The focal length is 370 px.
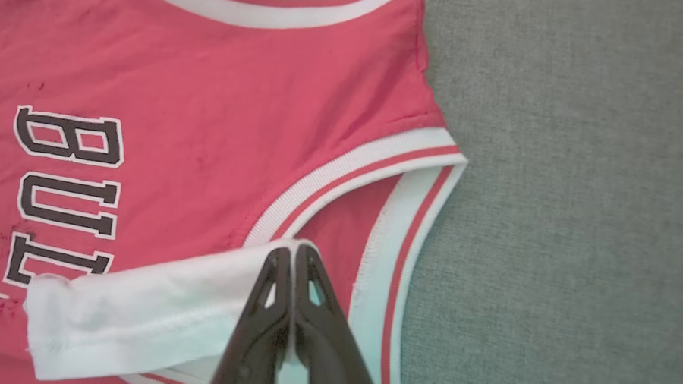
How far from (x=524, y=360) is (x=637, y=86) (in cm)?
13.2

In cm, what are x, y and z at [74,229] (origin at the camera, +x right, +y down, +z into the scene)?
(-13.1, 1.9, 16.9)

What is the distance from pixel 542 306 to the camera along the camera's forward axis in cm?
16.4

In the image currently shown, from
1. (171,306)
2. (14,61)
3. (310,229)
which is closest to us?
(171,306)

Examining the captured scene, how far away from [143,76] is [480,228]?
0.594ft

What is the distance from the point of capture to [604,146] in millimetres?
179

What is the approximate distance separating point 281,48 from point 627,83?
0.160 meters

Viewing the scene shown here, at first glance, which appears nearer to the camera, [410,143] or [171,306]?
[171,306]

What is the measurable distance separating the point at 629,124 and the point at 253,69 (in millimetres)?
173

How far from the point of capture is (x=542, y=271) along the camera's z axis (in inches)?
6.56

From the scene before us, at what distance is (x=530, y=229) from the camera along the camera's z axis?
0.558 ft

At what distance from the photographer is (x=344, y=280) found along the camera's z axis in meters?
0.159

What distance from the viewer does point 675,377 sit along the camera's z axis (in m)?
0.159

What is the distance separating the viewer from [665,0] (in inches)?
7.83

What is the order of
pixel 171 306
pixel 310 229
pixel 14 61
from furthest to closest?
1. pixel 14 61
2. pixel 310 229
3. pixel 171 306

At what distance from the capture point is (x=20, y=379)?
15.6 centimetres

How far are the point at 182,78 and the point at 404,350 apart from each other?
16.7cm

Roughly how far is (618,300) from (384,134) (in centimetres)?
11.5

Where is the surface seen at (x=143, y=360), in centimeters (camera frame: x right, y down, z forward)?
(-7.0, 6.1, 12.5)

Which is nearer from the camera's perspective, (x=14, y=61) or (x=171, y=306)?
(x=171, y=306)

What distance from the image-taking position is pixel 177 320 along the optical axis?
123 mm

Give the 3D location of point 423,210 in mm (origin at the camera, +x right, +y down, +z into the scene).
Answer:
(35, 8, 169)
